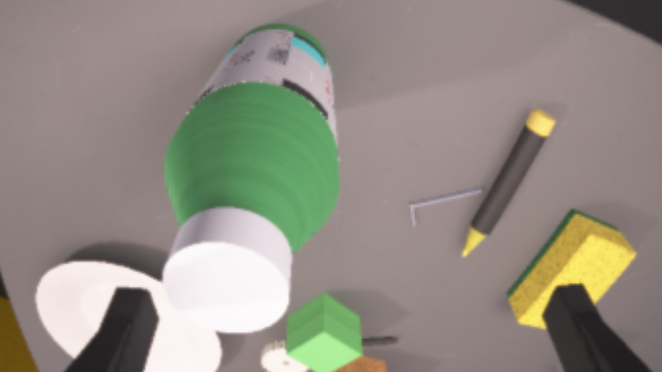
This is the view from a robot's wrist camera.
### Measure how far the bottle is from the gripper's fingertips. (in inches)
Around 1.7in to the bottle.

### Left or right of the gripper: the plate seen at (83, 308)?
Going by the photo, left.

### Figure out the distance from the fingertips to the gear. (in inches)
11.0in.

